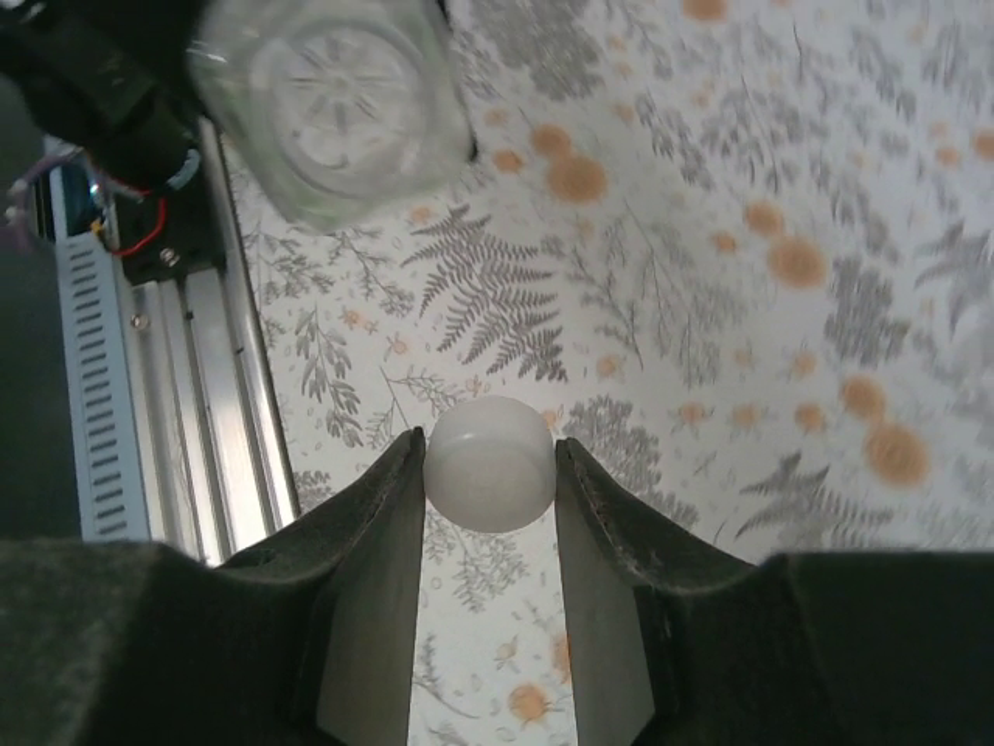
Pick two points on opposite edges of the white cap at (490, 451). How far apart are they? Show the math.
Real size ≈ 3.1 cm
Edges: (490, 397), (490, 532)
Size in the image = 532 − 397 = 135 px
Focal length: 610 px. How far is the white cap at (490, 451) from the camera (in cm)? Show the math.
Distance from the camera = focal length × real size / size in the image = 610 × 3.1 / 135 = 14.0 cm
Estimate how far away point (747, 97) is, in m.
0.495
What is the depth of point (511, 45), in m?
0.519
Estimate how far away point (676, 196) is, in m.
0.461
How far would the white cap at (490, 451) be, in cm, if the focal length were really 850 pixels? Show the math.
Distance from the camera = focal length × real size / size in the image = 850 × 3.1 / 135 = 19.5 cm
